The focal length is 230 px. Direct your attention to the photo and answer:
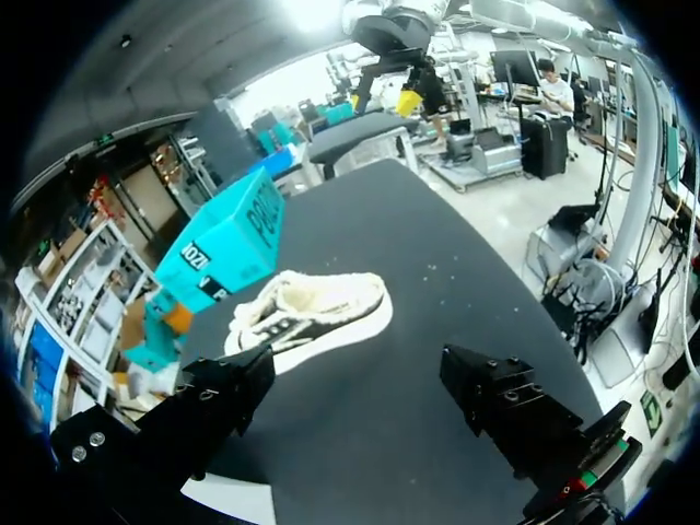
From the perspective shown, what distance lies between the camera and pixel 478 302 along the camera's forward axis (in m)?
0.267

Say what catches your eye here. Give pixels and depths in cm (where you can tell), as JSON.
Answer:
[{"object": "shoe", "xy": [312, 312]}, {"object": "shoebox", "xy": [224, 246], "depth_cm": 40.8}]

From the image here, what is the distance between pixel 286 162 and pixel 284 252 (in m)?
1.130

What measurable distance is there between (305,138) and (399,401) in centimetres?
542.8

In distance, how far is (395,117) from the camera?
1.381 m

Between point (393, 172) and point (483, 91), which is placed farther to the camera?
point (483, 91)

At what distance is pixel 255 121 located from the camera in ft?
4.900

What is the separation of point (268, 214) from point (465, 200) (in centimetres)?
153.6

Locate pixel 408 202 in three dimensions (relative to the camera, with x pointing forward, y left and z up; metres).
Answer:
(0.487, -0.113, 0.145)

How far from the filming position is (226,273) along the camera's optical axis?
17.59 inches

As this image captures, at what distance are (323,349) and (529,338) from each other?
0.872 feet

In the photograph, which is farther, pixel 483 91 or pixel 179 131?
pixel 179 131

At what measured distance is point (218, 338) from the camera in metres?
0.396

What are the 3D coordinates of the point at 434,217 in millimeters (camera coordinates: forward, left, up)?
(419, -149, 99)

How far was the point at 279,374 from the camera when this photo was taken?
296 millimetres

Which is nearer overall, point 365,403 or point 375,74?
point 365,403

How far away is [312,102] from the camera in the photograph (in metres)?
4.049

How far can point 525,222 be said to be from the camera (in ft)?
4.011
